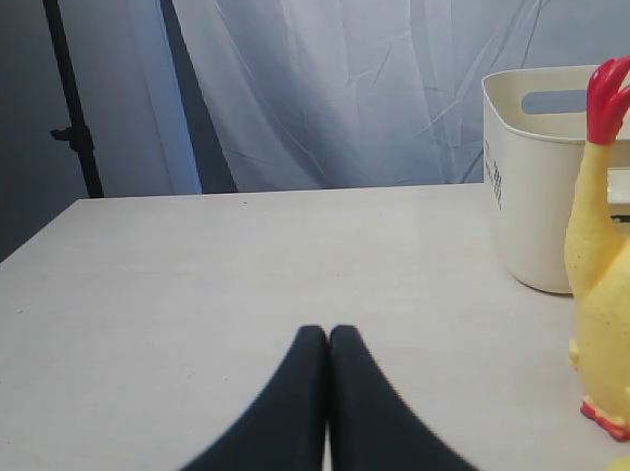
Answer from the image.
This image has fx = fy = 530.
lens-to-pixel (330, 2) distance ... 0.75 metres
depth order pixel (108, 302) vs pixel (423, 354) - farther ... pixel (108, 302)
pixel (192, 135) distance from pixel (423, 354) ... 0.75 metres
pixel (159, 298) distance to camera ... 0.51 metres
